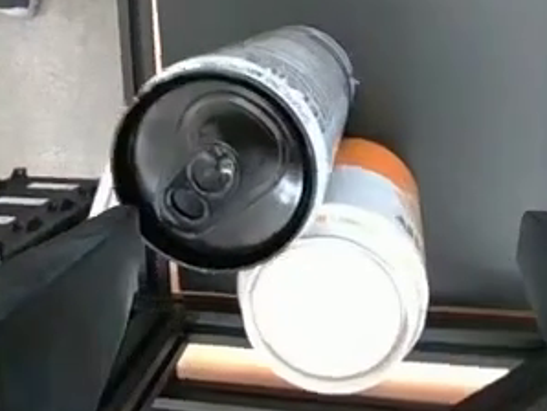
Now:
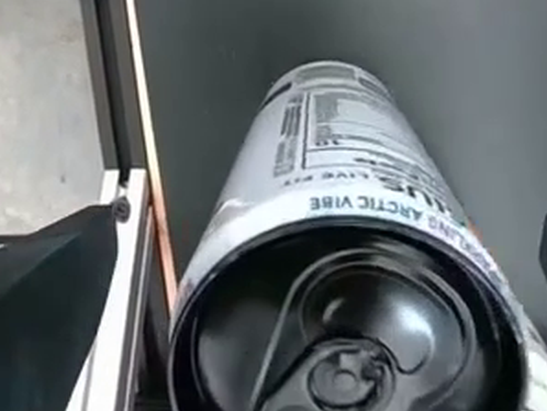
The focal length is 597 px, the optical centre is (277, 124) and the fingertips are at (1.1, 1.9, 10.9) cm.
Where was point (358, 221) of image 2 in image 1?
[227, 72]
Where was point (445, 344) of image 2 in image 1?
[272, 159]
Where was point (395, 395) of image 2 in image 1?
[246, 187]
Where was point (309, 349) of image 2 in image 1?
[195, 153]
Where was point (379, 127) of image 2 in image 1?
[288, 50]
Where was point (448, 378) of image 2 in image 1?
[273, 181]
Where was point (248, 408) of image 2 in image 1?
[159, 188]
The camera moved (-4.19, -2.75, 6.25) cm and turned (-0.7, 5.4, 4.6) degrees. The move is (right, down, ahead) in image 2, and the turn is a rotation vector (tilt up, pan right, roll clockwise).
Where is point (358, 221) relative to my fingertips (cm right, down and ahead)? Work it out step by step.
Same point in image 1: (227, 72)
Lens distortion: small
With the camera's turn undone = (227, 72) rotated by (0.7, -5.4, -4.6) degrees = (165, 70)
Parallax in x = 165 - 358 = -193 px
Pixels from centre = 165 - 277 = -112 px
Depth = (focal length · move right - pixels from centre · move ahead) / parallax = (597 · (-4.19) - (-112) · 6.25) / (-193) = (-2501.43 - (-700)) / (-193) = -1801.43 / (-193) = 9.3 cm
Right of the camera = (x - centre x) · depth / focal length = (358 - 277) · 9.3 / 597 = 1.3 cm
Down from the camera = (y - centre y) · depth / focal length = (221 - 124) · 9.3 / 597 = 1.5 cm
Offset = (right, down, depth) - fingertips = (1.3, 1.5, 9.3) - (1.1, 1.9, 10.9) = (0.2, -0.4, -1.6) cm
Between the fingers? yes
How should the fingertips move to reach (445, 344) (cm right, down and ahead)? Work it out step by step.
Same point in image 1: (272, 159)
Lens distortion: small
With the camera's turn undone = (272, 159) rotated by (0.7, -5.4, -4.6) degrees = (218, 154)
Parallax in x = 218 - 445 = -227 px
Pixels from centre = 218 - 277 = -59 px
Depth = (focal length · move right - pixels from centre · move ahead) / parallax = (597 · (-4.19) - (-59) · 6.25) / (-227) = (-2501.43 - (-368.75)) / (-227) = -2132.68 / (-227) = 9.4 cm
Right of the camera = (x - centre x) · depth / focal length = (445 - 277) · 9.4 / 597 = 2.6 cm
Down from the camera = (y - centre y) · depth / focal length = (344 - 124) · 9.4 / 597 = 3.5 cm
Offset = (right, down, depth) - fingertips = (2.6, 3.5, 9.4) - (1.1, 1.9, 10.9) = (1.5, 1.6, -1.5) cm
Between the fingers? yes
